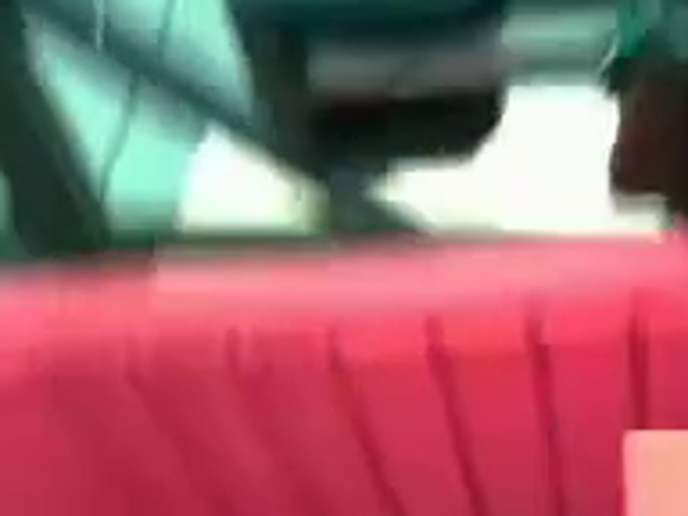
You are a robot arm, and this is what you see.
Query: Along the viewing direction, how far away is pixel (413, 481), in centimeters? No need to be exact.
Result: Looks like 43 cm.
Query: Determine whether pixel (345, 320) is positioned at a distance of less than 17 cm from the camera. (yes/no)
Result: no
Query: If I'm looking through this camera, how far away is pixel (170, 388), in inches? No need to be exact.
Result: About 16 in.
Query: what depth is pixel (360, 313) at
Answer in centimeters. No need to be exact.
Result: It's roughly 37 cm from the lens.
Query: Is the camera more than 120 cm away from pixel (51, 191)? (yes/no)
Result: no
